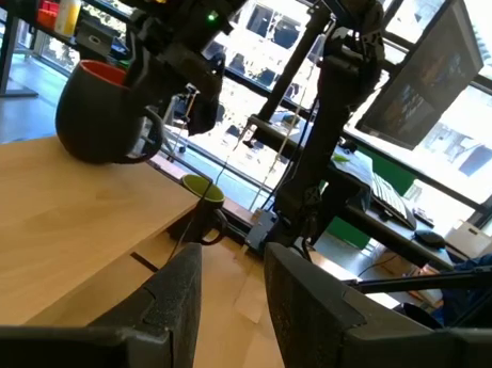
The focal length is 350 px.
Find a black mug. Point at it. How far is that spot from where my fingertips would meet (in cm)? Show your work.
Where the fingertips would meet: at (231, 255), depth ≈ 11.0 cm
Black mug: at (100, 117), depth ≈ 39.1 cm
Ahead = object depth − fingertip depth = 39.1 − 11.0 = 28.1 cm
Right of the fingertips ≈ -12.2 cm
Down from the fingertips ≈ -10.7 cm
Distance = √(ahead² + right² + down²) = √(28.1² + (-12.2)² + (-10.7)²) = 32.4 cm
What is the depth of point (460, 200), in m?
3.154
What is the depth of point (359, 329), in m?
0.058
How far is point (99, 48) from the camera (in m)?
2.133
